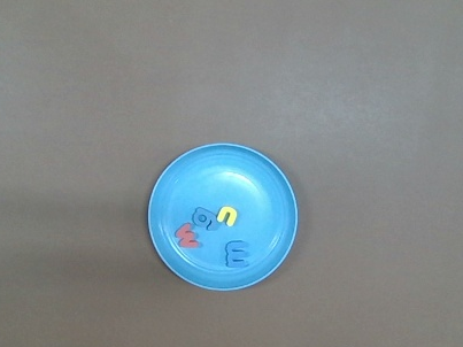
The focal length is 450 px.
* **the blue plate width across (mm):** 197
